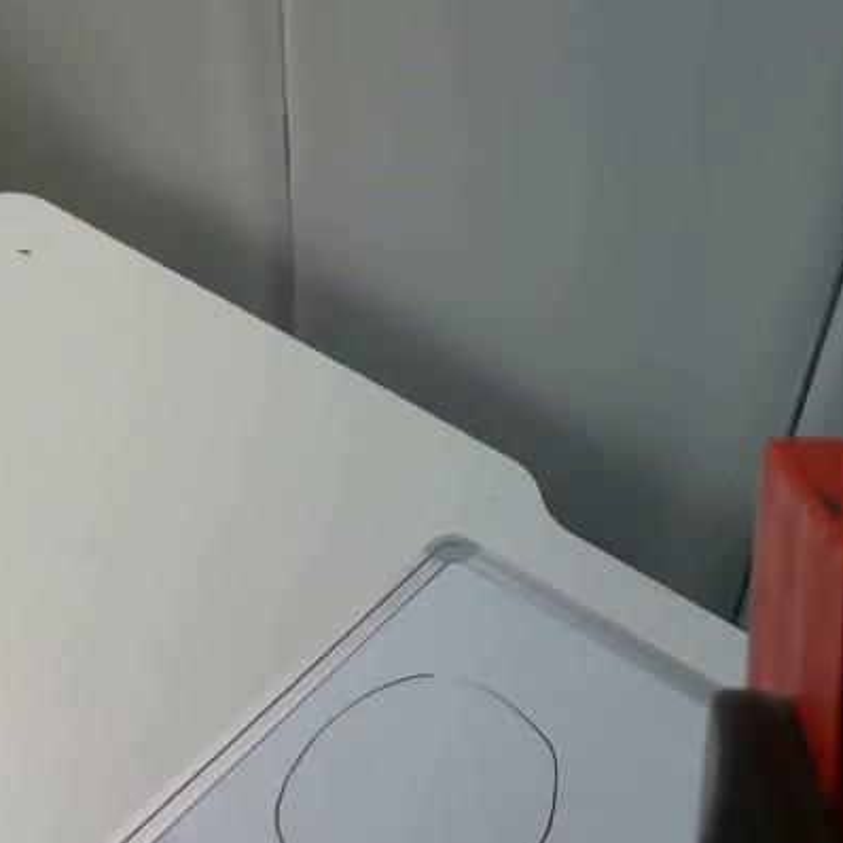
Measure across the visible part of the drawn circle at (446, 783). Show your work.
True size ≈ 13.4 cm
Edges: (282, 783), (558, 783)
Size in pixels = 558 − 282 = 276 px
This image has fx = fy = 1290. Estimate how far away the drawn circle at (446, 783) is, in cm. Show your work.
Distance = focal length × true size ÷ size in pixels = 1290 × 13.4 ÷ 276 = 62.6 cm
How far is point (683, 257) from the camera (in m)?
0.72
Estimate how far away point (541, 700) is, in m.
0.68
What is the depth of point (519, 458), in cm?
90.2
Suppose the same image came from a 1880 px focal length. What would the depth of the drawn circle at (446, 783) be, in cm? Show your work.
Distance = focal length × true size ÷ size in pixels = 1880 × 13.4 ÷ 276 = 91.3 cm
